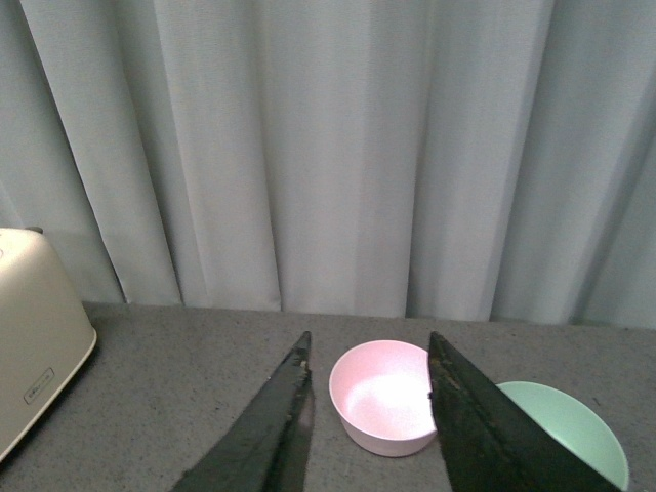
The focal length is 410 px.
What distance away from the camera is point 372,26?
36.4 cm

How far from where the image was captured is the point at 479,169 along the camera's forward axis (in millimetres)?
441

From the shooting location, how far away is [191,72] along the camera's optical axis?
39.1cm

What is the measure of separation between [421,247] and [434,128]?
0.495 feet

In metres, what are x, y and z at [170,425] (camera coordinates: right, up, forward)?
(-0.161, -0.178, 0.412)

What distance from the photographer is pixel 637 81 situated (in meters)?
0.388

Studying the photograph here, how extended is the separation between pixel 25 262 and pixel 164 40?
0.253m

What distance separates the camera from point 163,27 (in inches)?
14.46

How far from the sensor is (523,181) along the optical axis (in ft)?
1.584

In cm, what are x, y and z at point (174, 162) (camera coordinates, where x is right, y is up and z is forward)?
(-17.9, 10.3, 47.2)

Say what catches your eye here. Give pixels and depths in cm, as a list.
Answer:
- toaster (36, 337): 40.2 cm
- green bowl (563, 429): 37.6 cm
- pink bowl (395, 399): 43.2 cm

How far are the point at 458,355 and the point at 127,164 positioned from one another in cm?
45.8

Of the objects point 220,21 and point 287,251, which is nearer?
point 220,21

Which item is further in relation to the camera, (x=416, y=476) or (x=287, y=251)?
(x=287, y=251)

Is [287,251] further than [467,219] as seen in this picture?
Yes

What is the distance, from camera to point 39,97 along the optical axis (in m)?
0.434

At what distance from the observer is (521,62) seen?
14.78 inches

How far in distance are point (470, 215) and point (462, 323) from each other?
0.507 ft
